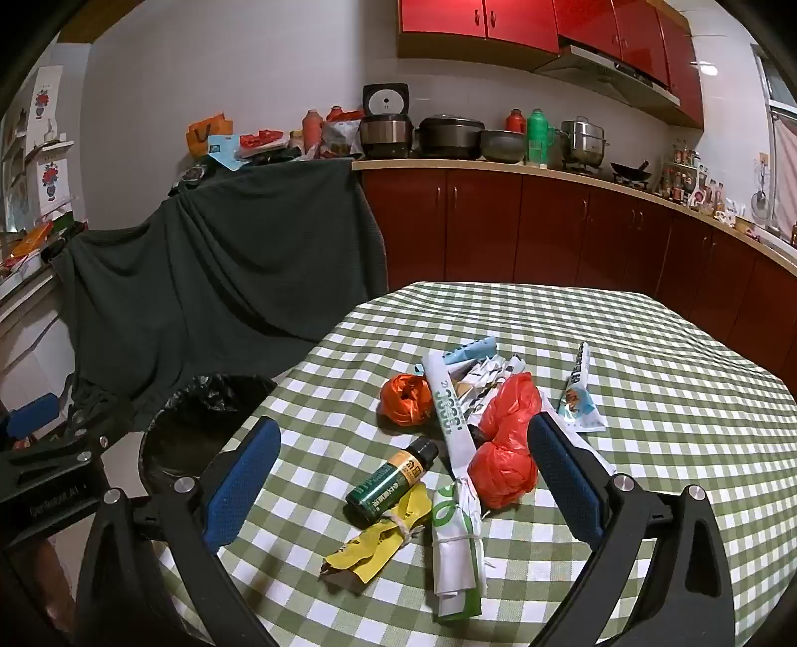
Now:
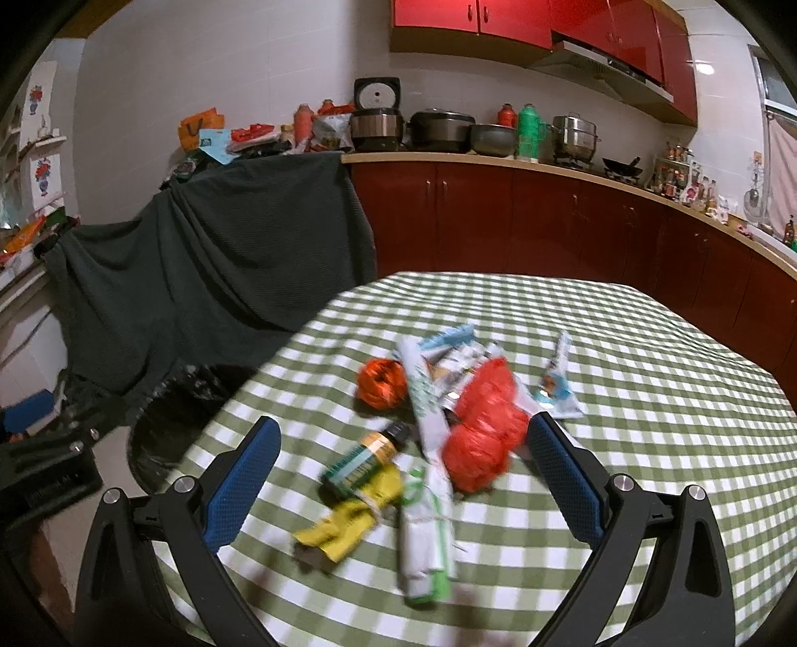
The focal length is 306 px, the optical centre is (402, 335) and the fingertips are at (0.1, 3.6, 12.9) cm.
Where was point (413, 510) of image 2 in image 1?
[445, 530]
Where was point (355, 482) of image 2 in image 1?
[383, 501]
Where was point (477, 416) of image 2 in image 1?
[508, 434]
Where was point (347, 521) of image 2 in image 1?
[377, 542]
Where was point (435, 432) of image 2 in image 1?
[461, 449]
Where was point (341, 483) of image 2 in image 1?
[368, 502]
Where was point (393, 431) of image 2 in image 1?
[419, 448]
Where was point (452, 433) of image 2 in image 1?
[481, 451]
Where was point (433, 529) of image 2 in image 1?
[465, 549]
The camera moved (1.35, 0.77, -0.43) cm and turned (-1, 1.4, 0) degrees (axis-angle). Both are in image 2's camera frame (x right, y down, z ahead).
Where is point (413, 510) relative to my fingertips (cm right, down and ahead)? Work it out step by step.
Match in image 1: (445, 530)
Lens distortion: too large to triangulate
Depth by eye ≈ 14.4 cm
Right of the camera ≈ 0.6 cm
Down from the camera ≈ 9.4 cm
From the fingertips = (right, down, depth) − fingertips = (0.6, 9.4, 14.4) − (0.1, 3.6, 12.9) = (0.5, 5.8, 1.5) cm
Between the fingers? no
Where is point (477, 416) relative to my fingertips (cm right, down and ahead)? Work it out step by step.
Match in image 1: (508, 434)
Lens distortion: too large to triangulate
Depth by eye ≈ 18.0 cm
Right of the camera ≈ 4.7 cm
Down from the camera ≈ 5.0 cm
From the fingertips = (right, down, depth) − fingertips = (4.7, 5.0, 18.0) − (0.1, 3.6, 12.9) = (4.6, 1.4, 5.1) cm
Between the fingers? no
